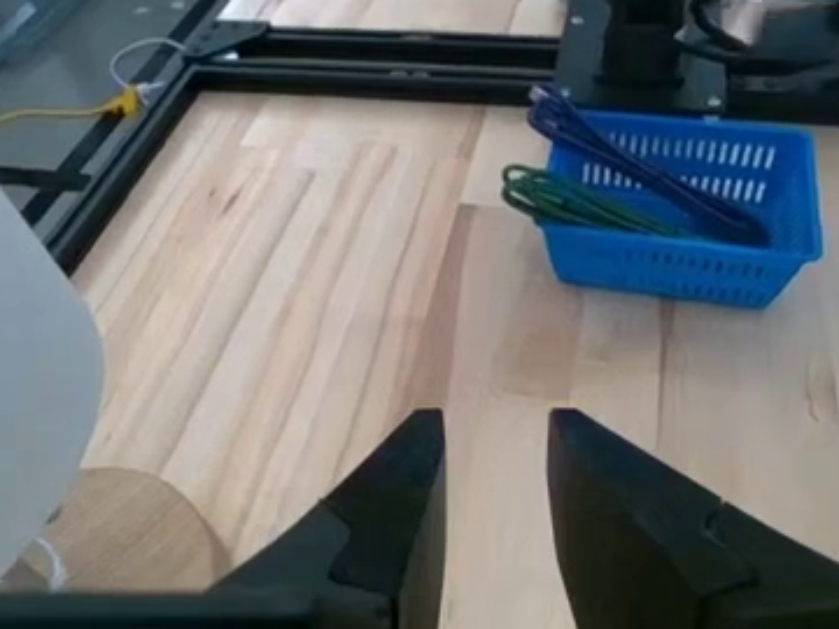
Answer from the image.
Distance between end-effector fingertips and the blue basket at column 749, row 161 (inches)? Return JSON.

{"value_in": 16.9}

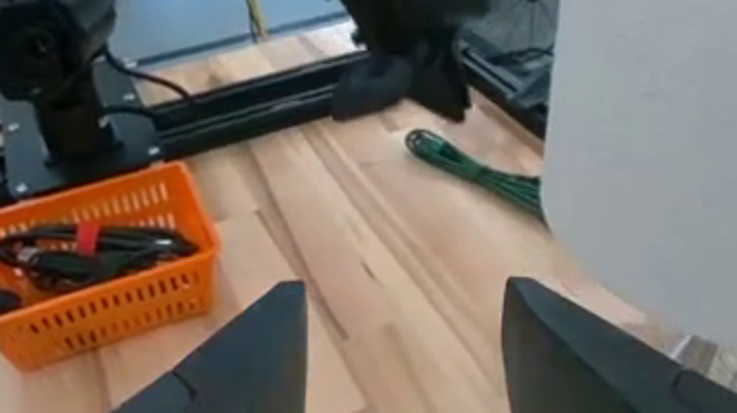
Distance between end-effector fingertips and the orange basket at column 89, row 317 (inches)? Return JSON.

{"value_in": 14.4}

